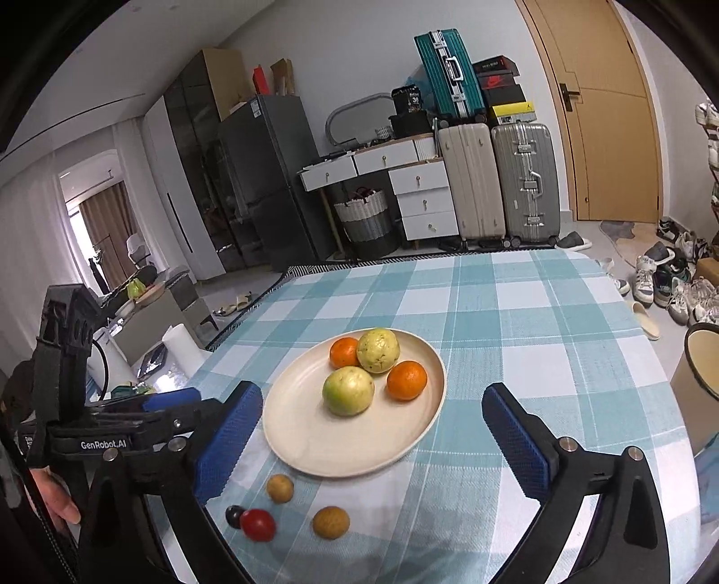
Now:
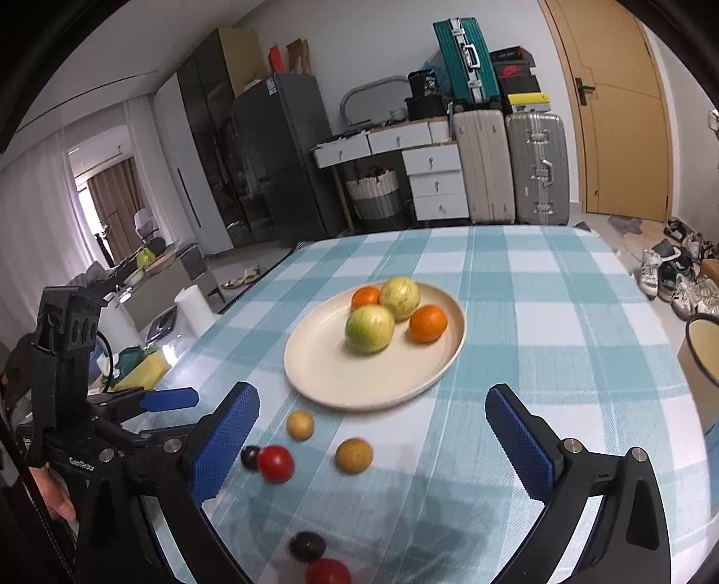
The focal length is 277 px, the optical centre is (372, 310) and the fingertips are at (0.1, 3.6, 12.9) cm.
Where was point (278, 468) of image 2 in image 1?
[260, 531]
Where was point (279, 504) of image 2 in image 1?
[264, 561]
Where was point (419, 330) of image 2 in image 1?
[397, 390]
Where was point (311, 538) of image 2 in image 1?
out of view
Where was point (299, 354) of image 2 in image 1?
[276, 415]
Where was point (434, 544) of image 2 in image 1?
out of view
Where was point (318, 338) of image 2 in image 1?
[295, 397]
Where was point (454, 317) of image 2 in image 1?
[434, 372]
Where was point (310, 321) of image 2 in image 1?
[288, 377]
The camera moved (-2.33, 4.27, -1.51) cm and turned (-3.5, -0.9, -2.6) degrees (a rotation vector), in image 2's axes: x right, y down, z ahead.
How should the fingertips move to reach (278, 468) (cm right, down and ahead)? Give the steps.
Same point in image 1: (260, 531)
Lens distortion: too large to triangulate
Depth by eye ≈ 18.6 cm
Right of the camera ≈ -7.5 cm
Down from the camera ≈ 12.6 cm
Offset = (right, down, depth) - fingertips = (-7.5, 12.6, 18.6) - (0.1, 3.6, 12.9) = (-7.6, 9.0, 5.7) cm
Would closing now pinch that exact spot? no
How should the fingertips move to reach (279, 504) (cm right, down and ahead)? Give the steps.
Same point in image 1: (264, 561)
Lens distortion: too large to triangulate
Depth by eye ≈ 17.8 cm
Right of the camera ≈ -7.7 cm
Down from the camera ≈ 16.1 cm
Offset = (right, down, depth) - fingertips = (-7.7, 16.1, 17.8) - (0.1, 3.6, 12.9) = (-7.8, 12.5, 4.9) cm
Would closing now pinch that exact spot? no
